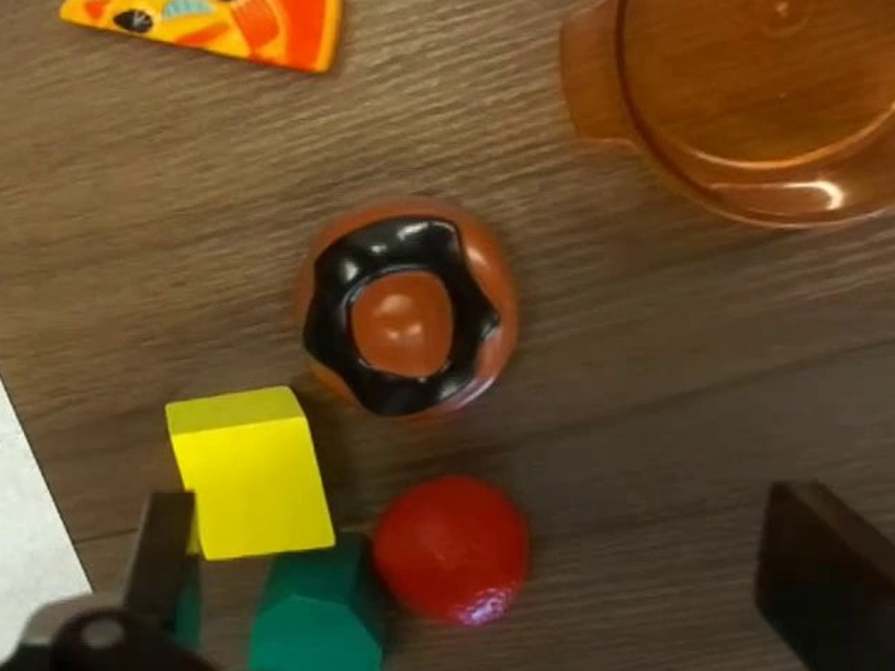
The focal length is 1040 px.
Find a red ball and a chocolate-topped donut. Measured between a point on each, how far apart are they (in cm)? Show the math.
Red ball: pixel (451, 550), depth ≈ 27.4 cm
Chocolate-topped donut: pixel (403, 308), depth ≈ 26.1 cm
Gap across the image ≈ 6.4 cm
Depth gap = 27.4 - 26.1 = 1.3 cm
Total distance = √(gap across the image² + depth gap²) = √(6.4² + 1.3²) = 6.5 cm
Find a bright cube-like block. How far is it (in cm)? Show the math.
Position in the image: (253, 478)
Opposite edges: (234, 392), (264, 555)
Span in pixels = √((264 - 234)² + (555 - 392)²) = 166 px
Actual span ≈ 4.7 cm
Depth = focal length × actual span / span in pixels = 1040 × 4.7 / 166 = 29.4 cm
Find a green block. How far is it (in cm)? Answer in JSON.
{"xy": [320, 627], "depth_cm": 28.4}
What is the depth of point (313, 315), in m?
0.27
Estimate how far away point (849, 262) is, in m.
0.26
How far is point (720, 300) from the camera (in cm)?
27.1
